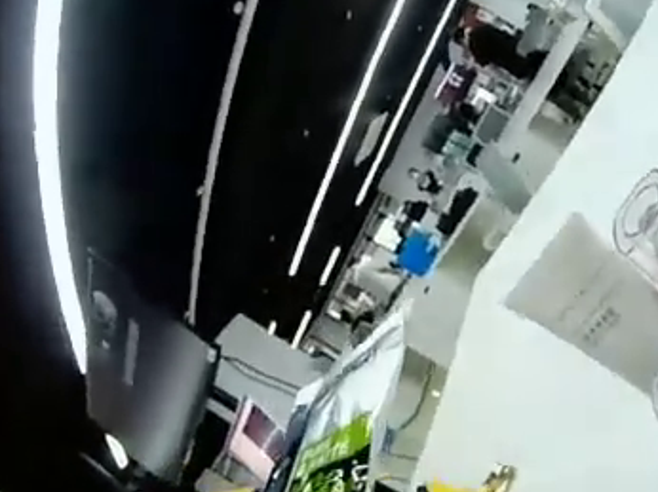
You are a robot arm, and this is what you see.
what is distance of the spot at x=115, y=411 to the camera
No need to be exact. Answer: 0.89 metres.
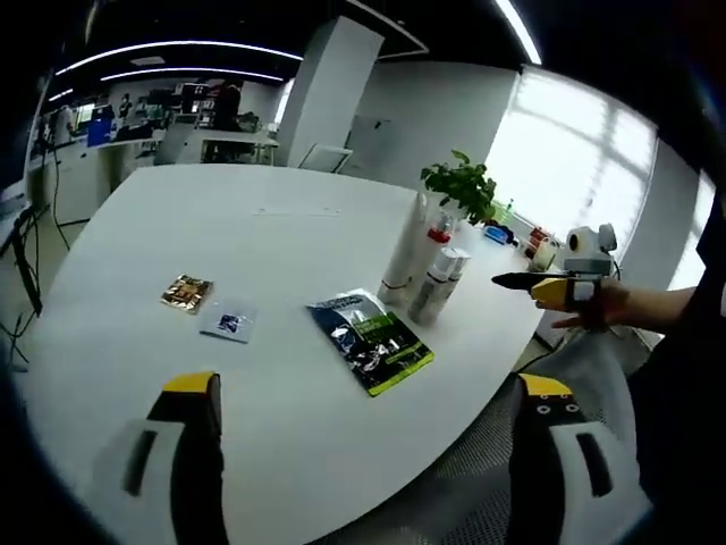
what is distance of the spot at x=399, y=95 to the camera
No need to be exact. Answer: 2.78 metres.
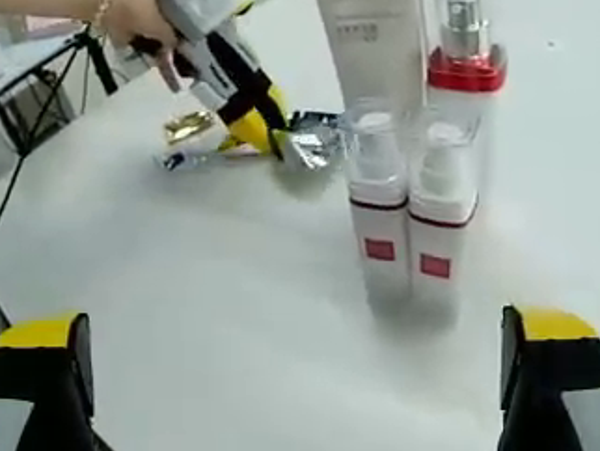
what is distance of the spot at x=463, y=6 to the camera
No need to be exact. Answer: 0.14 metres.
